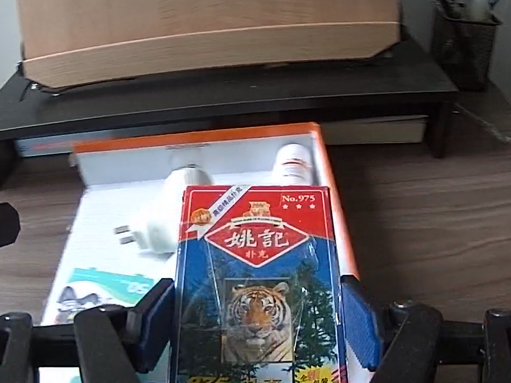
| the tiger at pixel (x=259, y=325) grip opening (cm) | 2.0 |
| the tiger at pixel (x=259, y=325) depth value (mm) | 124 |
